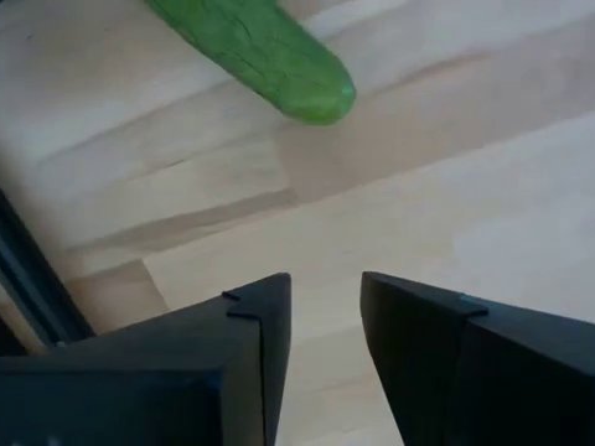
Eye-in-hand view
Operator: how far between the spot at (x=306, y=20) and the green cucumber at pixel (x=257, y=50)
Robot: Approximately 4.6 centimeters
Operator: how far between the spot at (x=314, y=288) and the spot at (x=464, y=380)
Robot: Approximately 19.8 centimeters
Operator: how far between the spot at (x=423, y=31) and the spot at (x=325, y=113)
Robot: Approximately 7.1 centimeters
Operator: how far between the spot at (x=591, y=79) and the spot at (x=404, y=222)
Robot: Approximately 12.2 centimeters
Operator: Is the spot at (x=423, y=31) in front of the green cucumber at pixel (x=257, y=50), as seen from the camera? Write 1 for yes and 0 for no.
Robot: 0
Operator: Which one is closer to the lens, the spot at (x=314, y=288) or the spot at (x=306, y=20), in this image?
Robot: The spot at (x=306, y=20)
